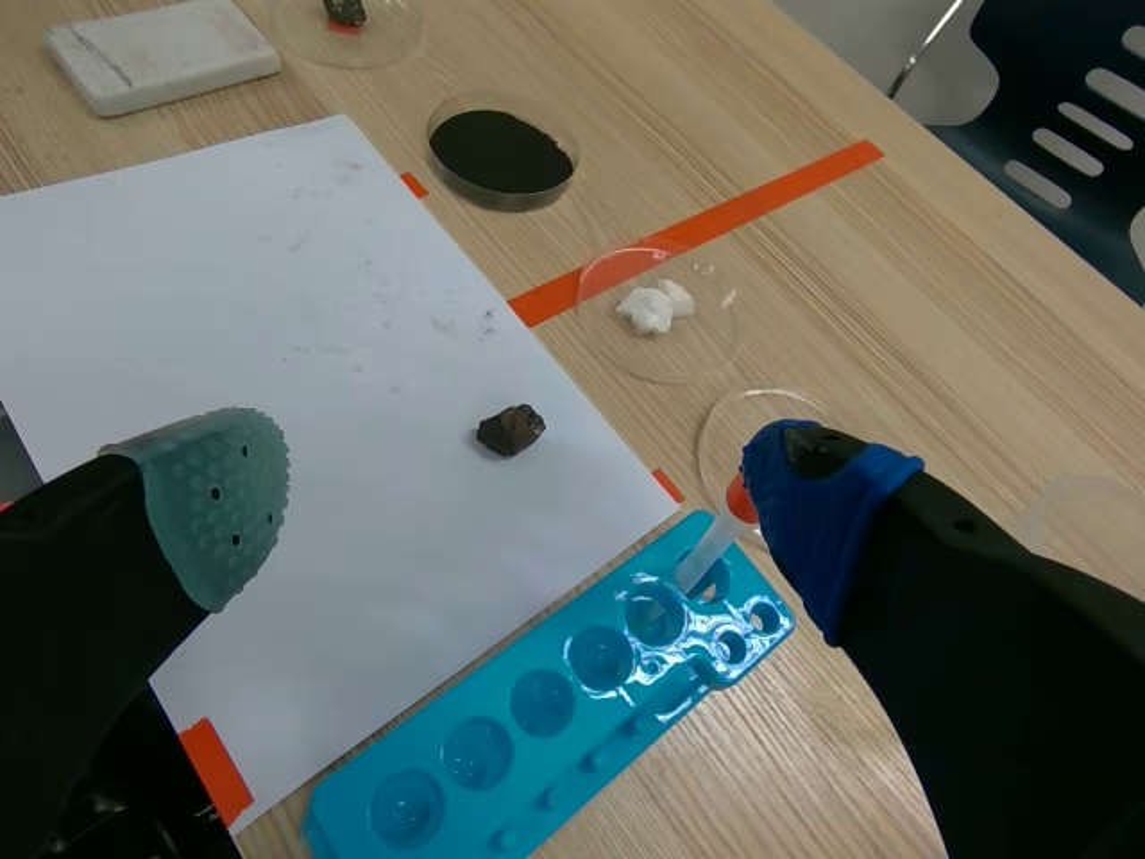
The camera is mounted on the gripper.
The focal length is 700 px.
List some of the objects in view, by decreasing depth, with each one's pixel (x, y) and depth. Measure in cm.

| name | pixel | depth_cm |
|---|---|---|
| dark blue chair | [1052, 59] | 94.1 |
| clear petri dish | [496, 151] | 40.9 |
| black powder | [494, 151] | 40.8 |
| white mineral chunk | [682, 303] | 37.7 |
| clear petri dish | [702, 344] | 37.6 |
| clear petri dish | [1094, 525] | 37.3 |
| orange tape strip | [559, 294] | 37.1 |
| white mineral chunk | [648, 308] | 36.4 |
| clear petri dish | [739, 416] | 35.8 |
| white paper sheet | [451, 482] | 30.5 |
| dark brown rock | [514, 428] | 30.3 |
| blue test tube rack | [494, 765] | 23.8 |
| orange tape strip | [217, 772] | 23.3 |

